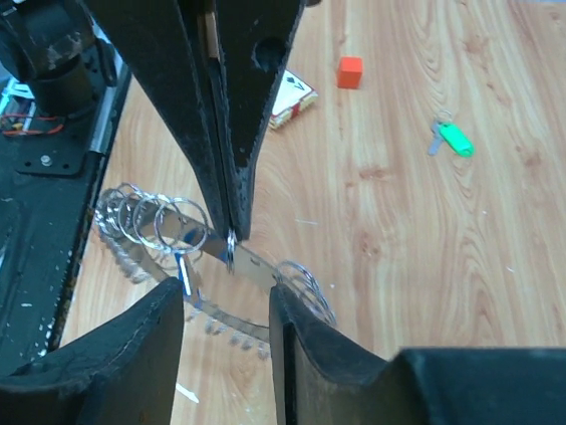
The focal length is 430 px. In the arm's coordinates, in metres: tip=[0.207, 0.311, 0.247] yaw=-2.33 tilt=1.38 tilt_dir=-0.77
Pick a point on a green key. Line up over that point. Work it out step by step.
Green key: pixel (455, 139)
Going straight down, the gripper lands at: (222, 398)
Gap right in the image ≈ 0.252 m
Gap up in the image ≈ 0.274 m
Image right, in the arm's axes = (cos(yaw), sin(yaw)) = (cos(-2.33), sin(-2.33)) = (-0.688, -0.725)
Image up, in the arm's axes = (-sin(yaw), cos(yaw)) = (0.725, -0.688)
Move = gap right × image right + gap up × image up = 0.252 × (-0.688, -0.725) + 0.274 × (0.725, -0.688) = (0.025, -0.371) m
Target = tip + move = (0.207, 0.311) + (0.025, -0.371) = (0.232, -0.060) m
Distance to move = √(0.025² + (-0.371)²) = 0.372 m
Lined up before the move (within 0.02 m)? 0.372 ≥ 0.02, so no
